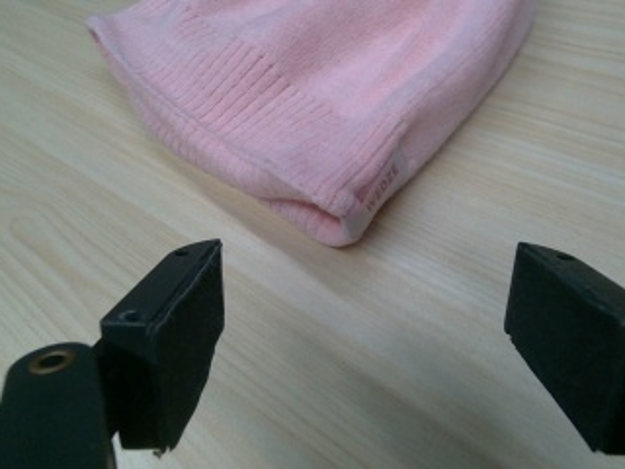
(1) camera distance: pixel [243, 401] less than pixel [127, 26]?
Solution: Yes.
(2) Pick the farther one: pixel [499, 206] or pixel [461, 374].
Solution: Pixel [499, 206].
(3) What is the distance between the camera and pixel [297, 196]? No need to be exact.
Solution: 140 millimeters.
(4) What's the depth of pixel [295, 151] in this frame? No need to be exact.
Solution: 155 millimeters.
(5) Distance from pixel [295, 151] to pixel [297, 196]? No need to be exact.
Solution: 23 millimeters.
(6) Distance of pixel [266, 446] from the lens? No need to be exact.
Solution: 126 millimeters.
(7) what's the real distance pixel [461, 374] to pixel [266, 446]
No need to be exact.
Solution: 62 millimeters.
(8) Give the 3D distance separating pixel [127, 26] and pixel [243, 401]. No need to be exact.
Solution: 188 millimeters.
